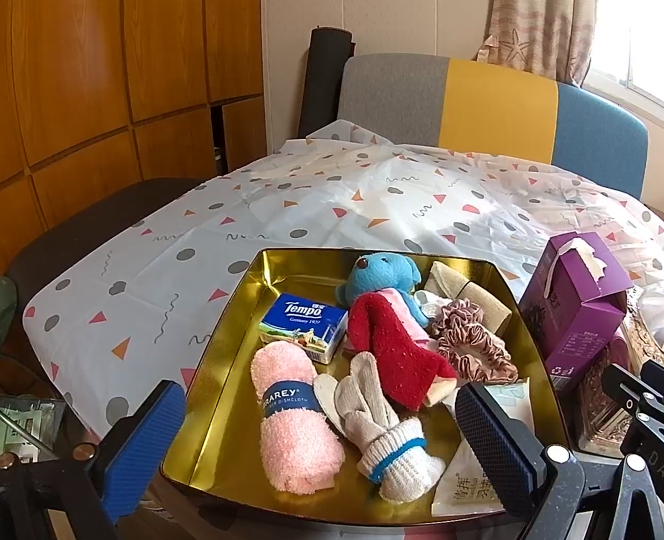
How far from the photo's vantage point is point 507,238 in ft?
1.639

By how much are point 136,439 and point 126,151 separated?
3.468 feet

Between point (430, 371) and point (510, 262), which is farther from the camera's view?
point (510, 262)

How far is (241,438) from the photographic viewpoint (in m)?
0.223

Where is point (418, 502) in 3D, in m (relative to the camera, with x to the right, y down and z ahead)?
(0.063, 0.161, 0.178)

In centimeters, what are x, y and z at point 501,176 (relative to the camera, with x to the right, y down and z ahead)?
(48.4, -27.2, 81.3)

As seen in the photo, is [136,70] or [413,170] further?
[136,70]

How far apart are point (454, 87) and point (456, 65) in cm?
9.5

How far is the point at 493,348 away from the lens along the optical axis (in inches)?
9.56

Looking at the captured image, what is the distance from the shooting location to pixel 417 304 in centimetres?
30.4

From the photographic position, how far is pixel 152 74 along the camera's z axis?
2.664ft

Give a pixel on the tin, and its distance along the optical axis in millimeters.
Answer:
(222, 425), 231 millimeters

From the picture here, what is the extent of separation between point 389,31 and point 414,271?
1.212 meters

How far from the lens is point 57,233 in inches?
21.92

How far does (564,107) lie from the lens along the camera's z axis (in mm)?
729

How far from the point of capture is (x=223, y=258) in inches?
17.62

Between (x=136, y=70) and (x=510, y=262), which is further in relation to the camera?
(x=136, y=70)

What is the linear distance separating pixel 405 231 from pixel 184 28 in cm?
110.1
